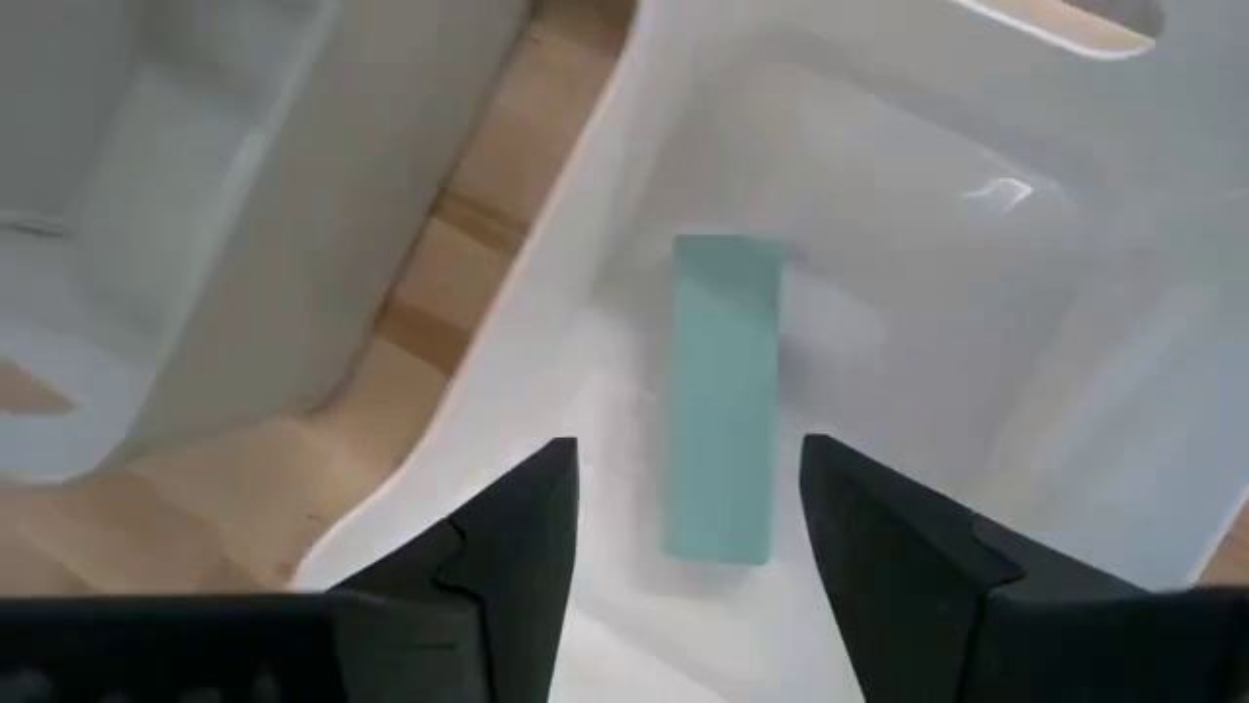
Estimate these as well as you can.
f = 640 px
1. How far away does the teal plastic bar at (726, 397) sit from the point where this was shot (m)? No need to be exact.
Maybe 0.18m.
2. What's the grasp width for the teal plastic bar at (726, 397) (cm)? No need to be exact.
Just about 3cm.
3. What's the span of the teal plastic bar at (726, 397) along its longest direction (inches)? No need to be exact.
close to 4in
